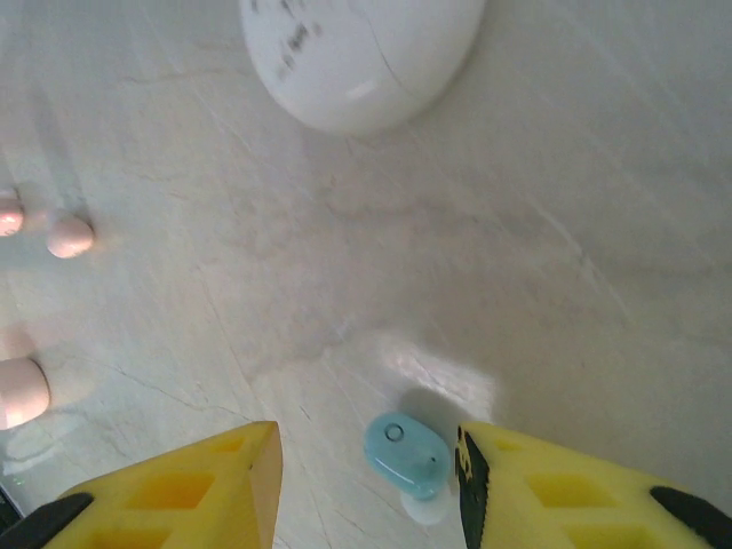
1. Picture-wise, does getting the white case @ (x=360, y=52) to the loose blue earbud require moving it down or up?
down
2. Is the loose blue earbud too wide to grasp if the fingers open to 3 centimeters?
no
